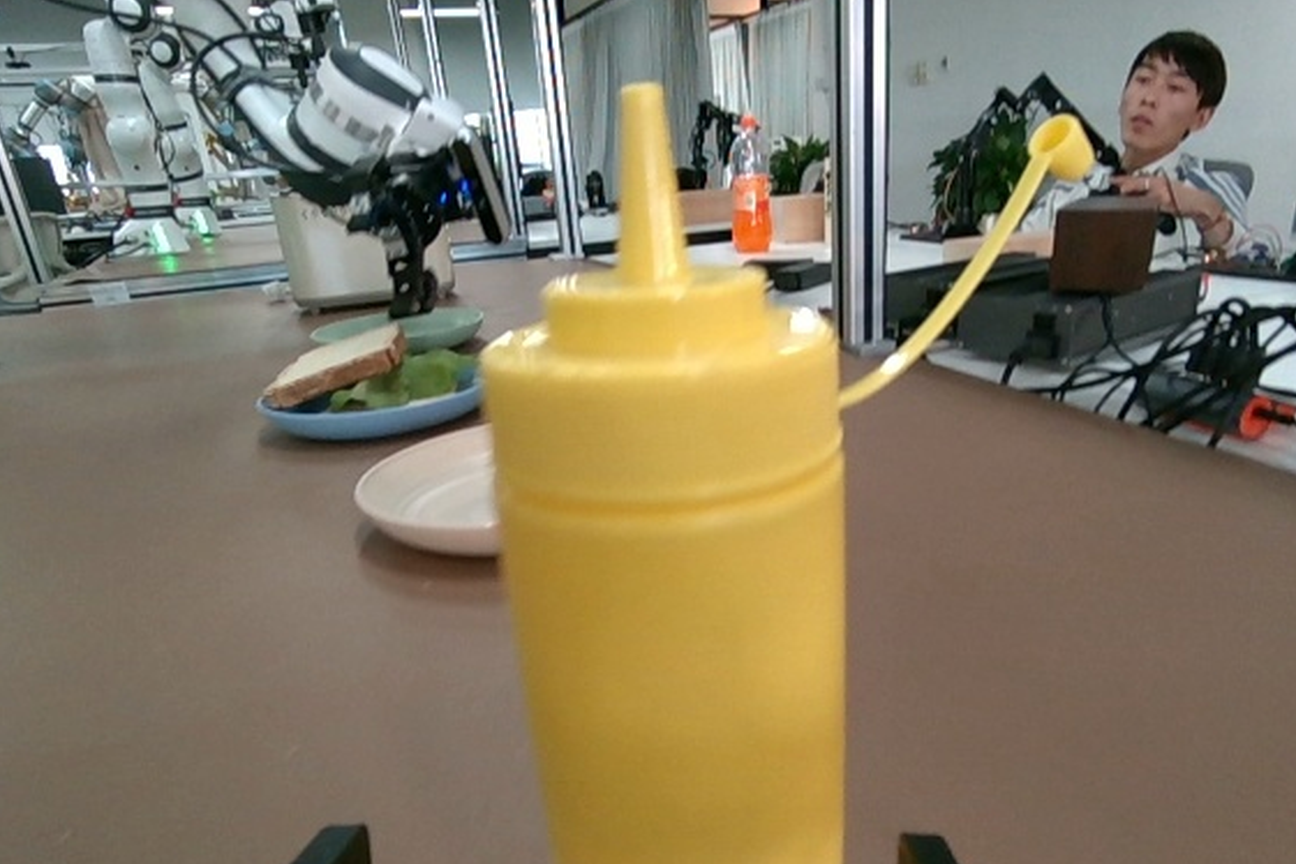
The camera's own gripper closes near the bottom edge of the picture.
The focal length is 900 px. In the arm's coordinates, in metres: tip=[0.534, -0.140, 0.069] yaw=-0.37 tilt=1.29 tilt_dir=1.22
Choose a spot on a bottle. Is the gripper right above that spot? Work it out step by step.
Bottle: pixel (675, 661)
Going straight down, the gripper lands at: (642, 851)
Offset right in the image ≈ 0.010 m
Offset up in the image ≈ -0.010 m, after correcting for the viewing angle (in raw pixels, the point is above the landing spot)
Image right, in the arm's axes = (cos(yaw), sin(yaw)) = (cos(-0.37), sin(-0.37)) = (0.932, -0.362)
Image up, in the arm's axes = (-sin(yaw), cos(yaw)) = (0.362, 0.932)
Move = offset right × image right + offset up × image up = 0.010 × (0.932, -0.362) + (-0.010) × (0.362, 0.932) = (0.006, -0.013) m
New position = tip + move = (0.534, -0.140) + (0.006, -0.013) = (0.540, -0.153) m
Length of the move = √(0.006² + (-0.013)²) = 0.014 m
Lined up (within 0.02 m)? 0.014 < 0.02, so yes
